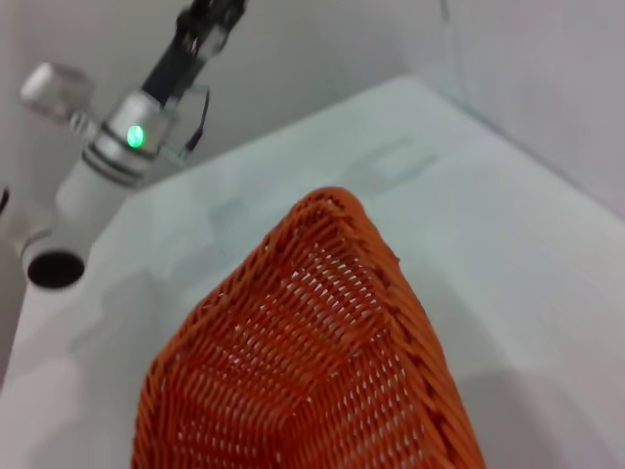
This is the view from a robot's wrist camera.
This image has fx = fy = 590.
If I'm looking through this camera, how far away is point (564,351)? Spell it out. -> forty-three centimetres
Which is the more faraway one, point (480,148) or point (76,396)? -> point (480,148)
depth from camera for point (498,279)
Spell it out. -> fifty-one centimetres
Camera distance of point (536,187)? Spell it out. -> fifty-seven centimetres
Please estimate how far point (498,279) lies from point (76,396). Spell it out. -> forty centimetres
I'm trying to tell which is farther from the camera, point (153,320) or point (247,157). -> point (247,157)
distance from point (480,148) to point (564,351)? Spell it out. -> twenty-nine centimetres
